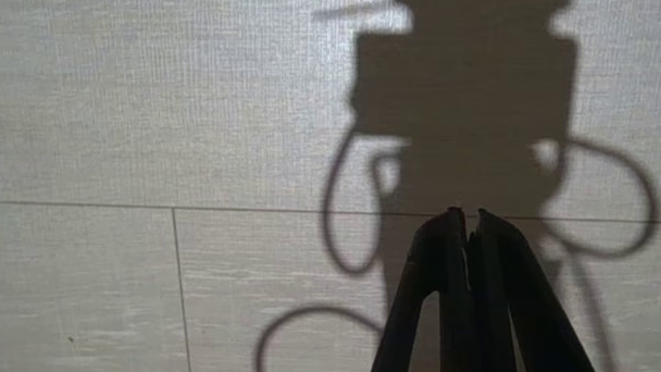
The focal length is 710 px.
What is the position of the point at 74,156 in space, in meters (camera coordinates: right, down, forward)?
(-0.158, -0.017, 0.462)

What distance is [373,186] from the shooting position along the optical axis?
0.443 meters

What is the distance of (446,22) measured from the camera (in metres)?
0.412

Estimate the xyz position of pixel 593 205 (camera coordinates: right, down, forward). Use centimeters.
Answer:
(16.5, 1.1, 43.0)

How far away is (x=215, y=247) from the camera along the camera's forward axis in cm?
46.7

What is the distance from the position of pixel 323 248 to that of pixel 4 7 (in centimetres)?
23.3

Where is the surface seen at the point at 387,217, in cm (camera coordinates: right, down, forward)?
(3.7, 2.0, 44.7)

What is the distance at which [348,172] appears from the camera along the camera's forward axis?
443 mm

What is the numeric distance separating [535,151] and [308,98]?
14.1 cm

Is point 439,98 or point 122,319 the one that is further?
point 122,319

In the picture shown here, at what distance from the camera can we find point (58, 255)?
48.3 cm

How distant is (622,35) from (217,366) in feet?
1.106

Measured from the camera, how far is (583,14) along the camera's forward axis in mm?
401

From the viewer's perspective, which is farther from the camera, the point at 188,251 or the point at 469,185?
the point at 188,251

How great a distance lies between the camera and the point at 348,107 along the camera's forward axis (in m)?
0.432

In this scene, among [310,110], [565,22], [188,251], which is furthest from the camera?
[188,251]

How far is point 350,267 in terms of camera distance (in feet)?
1.504

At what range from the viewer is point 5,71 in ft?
1.486

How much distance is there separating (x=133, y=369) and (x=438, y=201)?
0.245 m

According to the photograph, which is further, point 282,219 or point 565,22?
point 282,219

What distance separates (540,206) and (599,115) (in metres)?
0.065

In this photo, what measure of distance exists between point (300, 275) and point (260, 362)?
73mm

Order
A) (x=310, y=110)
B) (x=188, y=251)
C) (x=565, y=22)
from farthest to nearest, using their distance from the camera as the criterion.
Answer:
(x=188, y=251), (x=310, y=110), (x=565, y=22)
